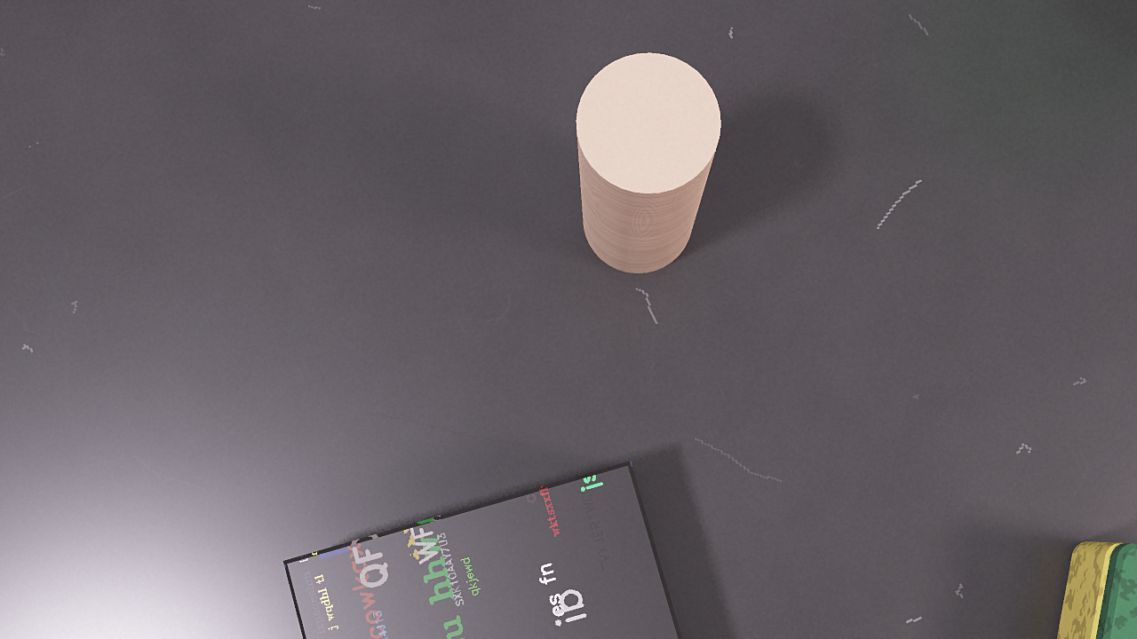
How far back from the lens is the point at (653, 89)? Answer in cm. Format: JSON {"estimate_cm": 25.1}
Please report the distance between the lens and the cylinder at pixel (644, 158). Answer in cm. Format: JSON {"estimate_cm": 24.9}
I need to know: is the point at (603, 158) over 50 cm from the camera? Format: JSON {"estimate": false}
